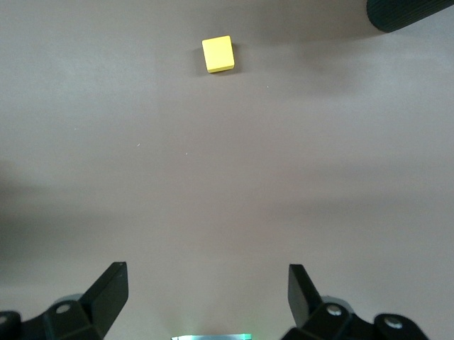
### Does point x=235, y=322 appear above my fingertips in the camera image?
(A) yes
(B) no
B

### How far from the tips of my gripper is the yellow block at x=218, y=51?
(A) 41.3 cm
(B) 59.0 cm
A

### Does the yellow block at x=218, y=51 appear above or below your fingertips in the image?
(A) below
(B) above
B

